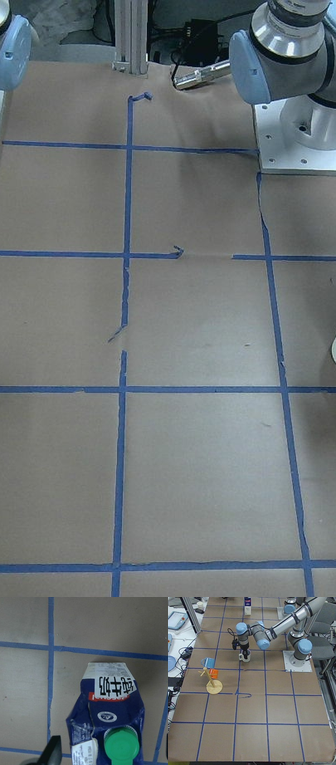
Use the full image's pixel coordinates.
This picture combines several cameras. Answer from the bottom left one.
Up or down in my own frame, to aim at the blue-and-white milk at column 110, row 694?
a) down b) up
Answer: b
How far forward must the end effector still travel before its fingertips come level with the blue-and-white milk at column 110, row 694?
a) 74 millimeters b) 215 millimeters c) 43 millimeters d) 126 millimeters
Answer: c
